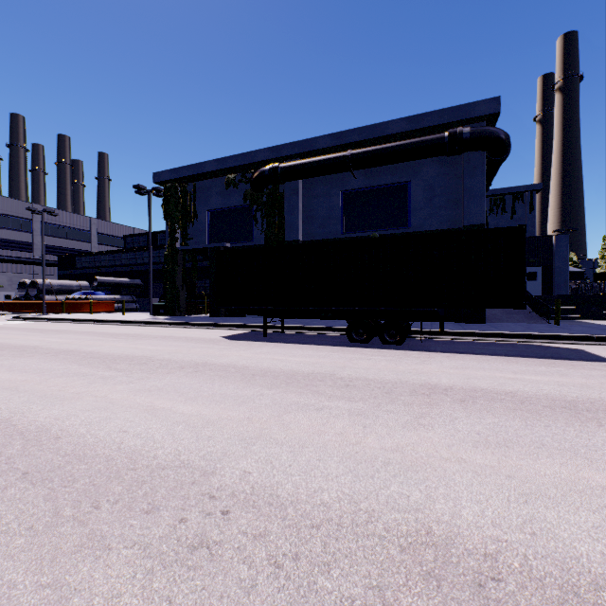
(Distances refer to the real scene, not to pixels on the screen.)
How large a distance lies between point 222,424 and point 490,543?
2.82 meters

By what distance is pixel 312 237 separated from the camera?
18906 millimetres

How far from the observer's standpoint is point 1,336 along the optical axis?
502 inches

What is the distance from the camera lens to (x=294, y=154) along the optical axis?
18.2 meters

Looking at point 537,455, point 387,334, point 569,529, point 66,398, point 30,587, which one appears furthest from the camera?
point 387,334

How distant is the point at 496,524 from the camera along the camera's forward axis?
205cm

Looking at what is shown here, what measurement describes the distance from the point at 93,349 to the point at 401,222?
50.6 ft

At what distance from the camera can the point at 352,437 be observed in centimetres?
333

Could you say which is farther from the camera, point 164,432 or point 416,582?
point 164,432

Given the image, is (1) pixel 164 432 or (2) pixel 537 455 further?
(1) pixel 164 432

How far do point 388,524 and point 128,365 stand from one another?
676 centimetres

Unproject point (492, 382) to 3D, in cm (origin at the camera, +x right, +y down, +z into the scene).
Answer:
(347, 144, 553)

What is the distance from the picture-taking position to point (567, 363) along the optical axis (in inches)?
280

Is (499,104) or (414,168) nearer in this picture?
(499,104)

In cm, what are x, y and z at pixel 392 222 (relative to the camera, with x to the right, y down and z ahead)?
(508, -459, 1719)

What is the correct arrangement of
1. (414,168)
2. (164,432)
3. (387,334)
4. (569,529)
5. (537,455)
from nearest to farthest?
(569,529), (537,455), (164,432), (387,334), (414,168)

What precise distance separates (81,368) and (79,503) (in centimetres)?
549

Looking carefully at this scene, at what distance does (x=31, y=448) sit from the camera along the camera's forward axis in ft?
10.3

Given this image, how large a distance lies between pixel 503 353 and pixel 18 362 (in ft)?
41.3

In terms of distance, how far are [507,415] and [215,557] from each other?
12.7 ft

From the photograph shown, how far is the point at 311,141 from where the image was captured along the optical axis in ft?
57.9

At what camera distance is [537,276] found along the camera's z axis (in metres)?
25.8

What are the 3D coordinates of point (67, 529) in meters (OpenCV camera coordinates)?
(-1.57, 1.51, 2.02)
